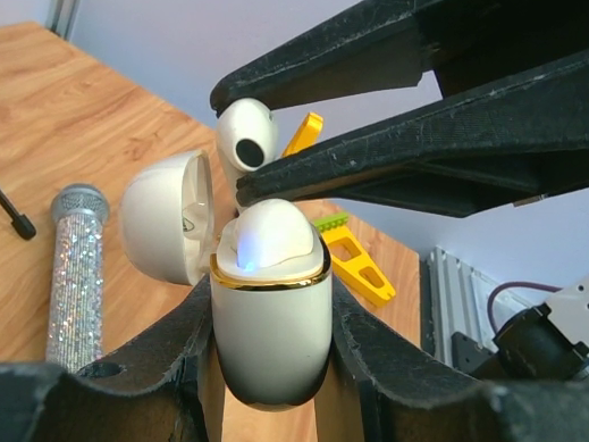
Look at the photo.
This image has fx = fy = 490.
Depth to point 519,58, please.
5.1 in or so.

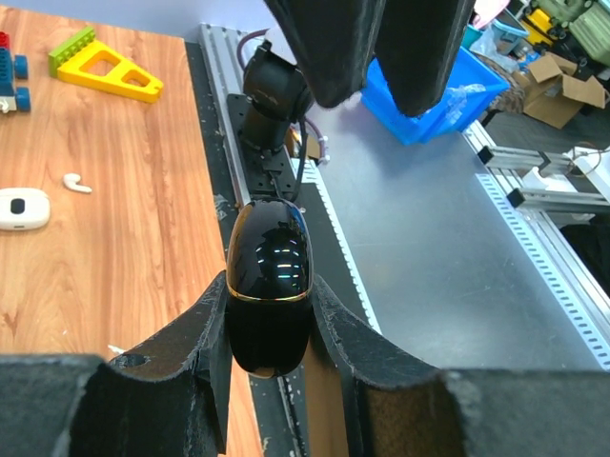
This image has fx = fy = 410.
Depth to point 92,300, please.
14.7 in or so.

